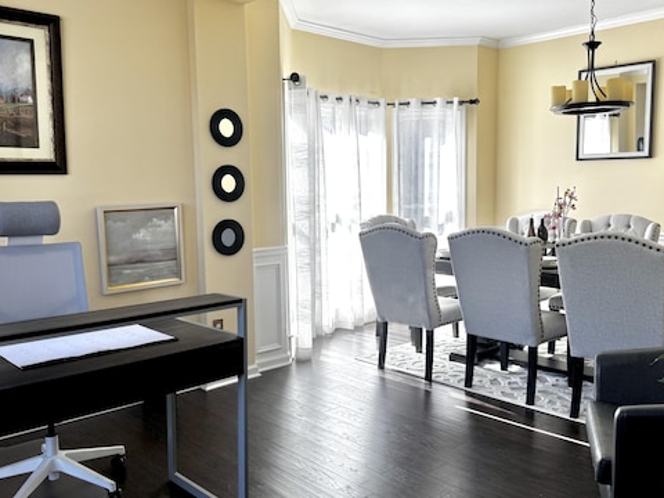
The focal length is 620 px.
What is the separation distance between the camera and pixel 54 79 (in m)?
3.33

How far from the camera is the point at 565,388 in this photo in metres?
3.93

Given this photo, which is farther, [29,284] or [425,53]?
[425,53]

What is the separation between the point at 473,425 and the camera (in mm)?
3378

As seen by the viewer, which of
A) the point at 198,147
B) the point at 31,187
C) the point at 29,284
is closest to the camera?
the point at 29,284

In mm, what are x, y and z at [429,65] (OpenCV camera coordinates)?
(958, -1801, 6110)

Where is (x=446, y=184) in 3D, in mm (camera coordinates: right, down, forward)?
(1121, -632, 6107)

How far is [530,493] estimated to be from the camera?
264 centimetres

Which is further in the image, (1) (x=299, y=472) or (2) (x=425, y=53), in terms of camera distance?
(2) (x=425, y=53)

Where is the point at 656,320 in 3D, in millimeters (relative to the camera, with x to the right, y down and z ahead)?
(1595, 350, 3062)

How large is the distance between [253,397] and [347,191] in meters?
2.34

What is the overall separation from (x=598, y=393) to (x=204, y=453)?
1.84 meters

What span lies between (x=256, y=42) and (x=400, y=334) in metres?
2.70

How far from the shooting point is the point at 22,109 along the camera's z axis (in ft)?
10.7

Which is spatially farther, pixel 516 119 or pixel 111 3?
pixel 516 119

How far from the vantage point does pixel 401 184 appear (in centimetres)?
603

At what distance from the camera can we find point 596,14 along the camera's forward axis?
208 inches

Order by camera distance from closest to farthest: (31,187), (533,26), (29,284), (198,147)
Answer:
(29,284)
(31,187)
(198,147)
(533,26)

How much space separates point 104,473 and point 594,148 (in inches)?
192

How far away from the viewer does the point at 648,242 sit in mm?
2989

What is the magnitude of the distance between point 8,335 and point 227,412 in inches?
77.3

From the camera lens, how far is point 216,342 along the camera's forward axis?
7.67ft

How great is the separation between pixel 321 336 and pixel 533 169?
107 inches
